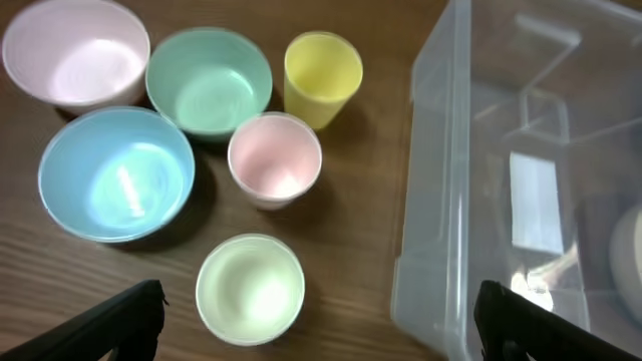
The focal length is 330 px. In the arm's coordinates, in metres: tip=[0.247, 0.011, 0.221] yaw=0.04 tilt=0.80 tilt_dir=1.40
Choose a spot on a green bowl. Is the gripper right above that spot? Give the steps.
Green bowl: at (208, 80)
Where the gripper would land: (270, 292)
Gap right in the image ≈ -0.083 m
Gap up in the image ≈ 0.226 m
Image right, in the arm's axes = (cos(yaw), sin(yaw)) = (cos(0.04), sin(0.04)) = (0.999, 0.040)
Image up, in the arm's axes = (-sin(yaw), cos(yaw)) = (-0.040, 0.999)
Move = gap right × image right + gap up × image up = -0.083 × (0.999, 0.040) + 0.226 × (-0.040, 0.999) = (-0.092, 0.222) m
Goal = tip + move = (0.247, 0.011) + (-0.092, 0.222) = (0.155, 0.233) m
Length of the move = √((-0.092)² + 0.222²) = 0.240 m
Lined up (within 0.02 m)? 0.240 ≥ 0.02, so no
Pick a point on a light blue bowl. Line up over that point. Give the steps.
Light blue bowl: at (116, 170)
Where the gripper would land: (270, 292)
Gap right in the image ≈ -0.154 m
Gap up in the image ≈ 0.109 m
Image right, in the arm's axes = (cos(yaw), sin(yaw)) = (cos(0.04), sin(0.04)) = (0.999, 0.040)
Image up, in the arm's axes = (-sin(yaw), cos(yaw)) = (-0.040, 0.999)
Move = gap right × image right + gap up × image up = -0.154 × (0.999, 0.040) + 0.109 × (-0.040, 0.999) = (-0.158, 0.103) m
Goal = tip + move = (0.247, 0.011) + (-0.158, 0.103) = (0.089, 0.114) m
Length of the move = √((-0.158)² + 0.103²) = 0.189 m
Already lined up (within 0.02 m)? 0.189 ≥ 0.02, so no
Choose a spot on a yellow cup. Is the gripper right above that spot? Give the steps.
Yellow cup: at (324, 66)
Where the gripper would land: (270, 292)
Gap right in the image ≈ 0.042 m
Gap up in the image ≈ 0.233 m
Image right, in the arm's axes = (cos(yaw), sin(yaw)) = (cos(0.04), sin(0.04)) = (0.999, 0.040)
Image up, in the arm's axes = (-sin(yaw), cos(yaw)) = (-0.040, 0.999)
Move = gap right × image right + gap up × image up = 0.042 × (0.999, 0.040) + 0.233 × (-0.040, 0.999) = (0.033, 0.234) m
Goal = tip + move = (0.247, 0.011) + (0.033, 0.234) = (0.280, 0.245) m
Length of the move = √(0.033² + 0.234²) = 0.236 m
Lined up (within 0.02 m)? 0.236 ≥ 0.02, so no
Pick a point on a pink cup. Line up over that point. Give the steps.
Pink cup: at (275, 156)
Where the gripper would land: (270, 292)
Gap right in the image ≈ -0.004 m
Gap up in the image ≈ 0.133 m
Image right, in the arm's axes = (cos(yaw), sin(yaw)) = (cos(0.04), sin(0.04)) = (0.999, 0.040)
Image up, in the arm's axes = (-sin(yaw), cos(yaw)) = (-0.040, 0.999)
Move = gap right × image right + gap up × image up = -0.004 × (0.999, 0.040) + 0.133 × (-0.040, 0.999) = (-0.009, 0.133) m
Goal = tip + move = (0.247, 0.011) + (-0.009, 0.133) = (0.238, 0.144) m
Length of the move = √((-0.009)² + 0.133²) = 0.133 m
Already lined up (within 0.02 m)? 0.133 ≥ 0.02, so no
